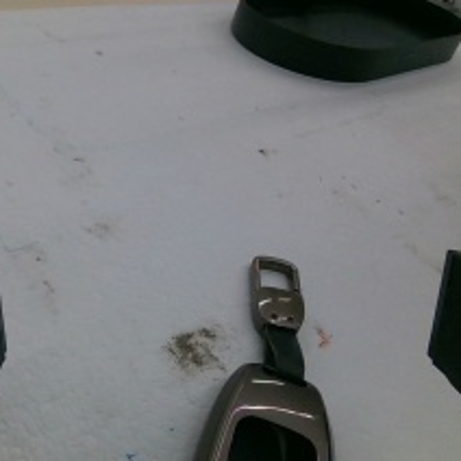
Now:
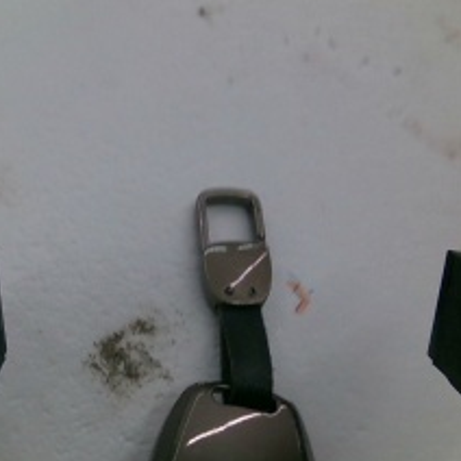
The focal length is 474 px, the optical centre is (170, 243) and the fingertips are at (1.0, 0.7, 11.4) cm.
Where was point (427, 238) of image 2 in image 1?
[419, 318]
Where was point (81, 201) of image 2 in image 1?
[169, 247]
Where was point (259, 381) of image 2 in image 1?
[295, 370]
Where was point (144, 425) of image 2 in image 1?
[203, 395]
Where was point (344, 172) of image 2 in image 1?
[360, 266]
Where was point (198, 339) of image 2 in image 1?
[247, 349]
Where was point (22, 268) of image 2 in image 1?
[125, 281]
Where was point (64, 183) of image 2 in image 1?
[158, 235]
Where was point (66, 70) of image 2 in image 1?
[165, 168]
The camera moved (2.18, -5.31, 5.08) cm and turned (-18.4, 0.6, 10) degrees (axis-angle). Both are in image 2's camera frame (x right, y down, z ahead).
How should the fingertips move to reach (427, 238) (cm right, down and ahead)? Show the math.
Match in image 1: (419, 318)
Lens distortion: small
Corrected for the turn = (419, 318) rotated by (18.4, -0.6, -10) degrees = (412, 120)
Parallax in y = 120 - 238 = -118 px
Pixels from centre = 120 - 243 = -123 px
Depth = (focal length × move down - pixels from centre × move ahead) / parallax = (474 × (-5.31) - (-123) × 5.08) / (-118) = (-2516.94 - (-624.84)) / (-118) = -1892.1 / (-118) = 16.0 cm
Right of the camera = (x - centre x) × depth / focal length = (427 - 170) × 16.0 / 474 = 8.7 cm
Down from the camera = (y - centre y) × depth / focal length = (238 - 243) × 16.0 / 474 = -0.2 cm
Offset = (right, down, depth) - fingertips = (8.7, -0.2, 16.0) - (1.0, 0.7, 11.4) = (7.7, -0.9, 4.6) cm
Between the fingers? no
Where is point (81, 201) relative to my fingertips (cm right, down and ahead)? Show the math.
Match in image 1: (169, 247)
Lens distortion: small
Corrected for the turn = (169, 247) rotated by (18.4, -0.6, -10) degrees = (151, 91)
Parallax in y = 91 - 201 = -110 px
Pixels from centre = 91 - 243 = -152 px
Depth = (focal length × move down - pixels from centre × move ahead) / parallax = (474 × (-5.31) - (-152) × 5.08) / (-110) = (-2516.94 - (-772.16)) / (-110) = -1744.78 / (-110) = 15.9 cm
Right of the camera = (x - centre x) × depth / focal length = (81 - 170) × 15.9 / 474 = -3.0 cm
Down from the camera = (y - centre y) × depth / focal length = (201 - 243) × 15.9 / 474 = -1.4 cm
Offset = (right, down, depth) - fingertips = (-3.0, -1.4, 15.9) - (1.0, 0.7, 11.4) = (-4.0, -2.1, 4.5) cm
Between the fingers? no
